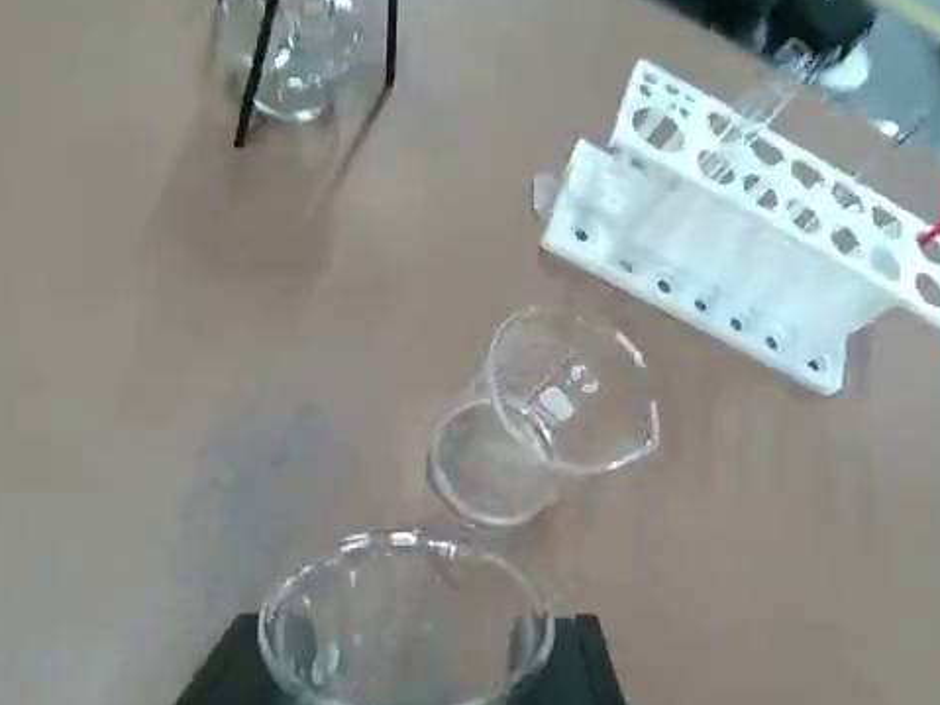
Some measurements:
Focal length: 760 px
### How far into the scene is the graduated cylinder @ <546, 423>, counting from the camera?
16.3 inches

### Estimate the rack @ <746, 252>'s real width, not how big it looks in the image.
4.7 inches

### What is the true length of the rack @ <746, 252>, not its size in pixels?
8.6 inches

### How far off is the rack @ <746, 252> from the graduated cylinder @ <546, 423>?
6.6 inches

